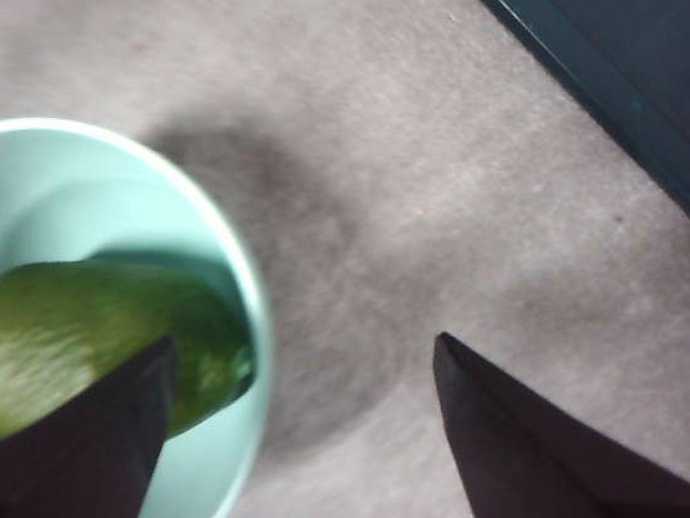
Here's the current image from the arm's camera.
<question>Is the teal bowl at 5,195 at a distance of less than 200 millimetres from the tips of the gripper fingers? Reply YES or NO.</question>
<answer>YES.</answer>
